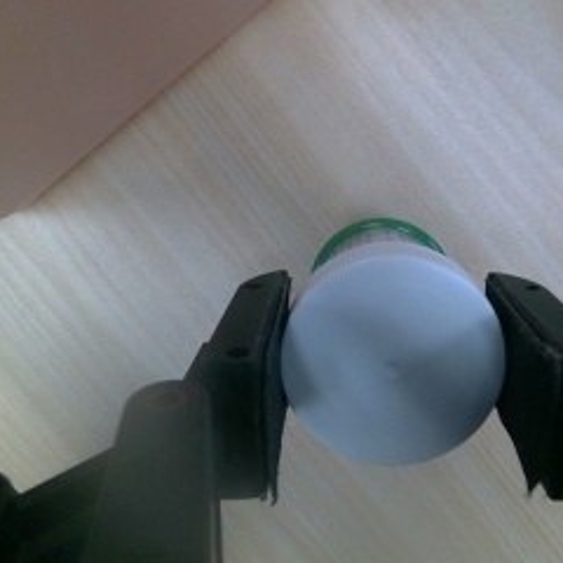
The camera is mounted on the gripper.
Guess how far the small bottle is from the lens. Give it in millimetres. ~86 mm
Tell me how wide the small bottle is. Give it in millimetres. ~39 mm
